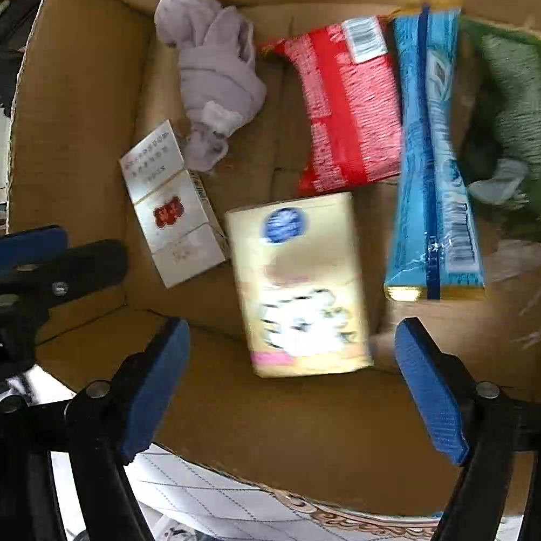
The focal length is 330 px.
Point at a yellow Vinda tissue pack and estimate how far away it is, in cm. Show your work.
Location: (299, 283)
Edges: (239, 296), (361, 280)
Apparent size = √((361 − 239)² + (296 − 280)²) = 123 px
Physical size ≈ 6.0 cm
Depth = focal length × physical size / apparent size = 330 × 6.0 / 123 = 16.1 cm
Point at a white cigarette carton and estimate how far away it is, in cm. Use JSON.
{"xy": [172, 204], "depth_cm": 20.3}
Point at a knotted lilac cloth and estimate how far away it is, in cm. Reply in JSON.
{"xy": [213, 67], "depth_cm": 15.3}
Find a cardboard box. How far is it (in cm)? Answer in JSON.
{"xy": [88, 46], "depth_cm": 16.1}
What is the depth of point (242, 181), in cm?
20.2
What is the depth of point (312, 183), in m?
0.163
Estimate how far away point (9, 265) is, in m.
0.110
